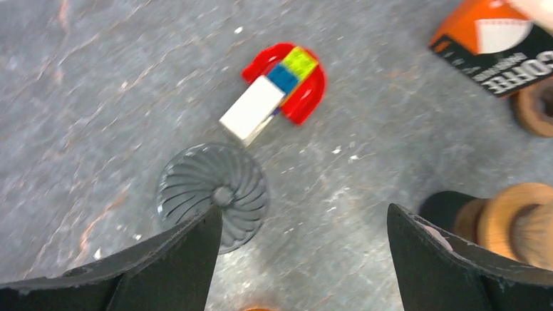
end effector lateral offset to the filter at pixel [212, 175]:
102mm left
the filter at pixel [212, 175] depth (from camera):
342mm
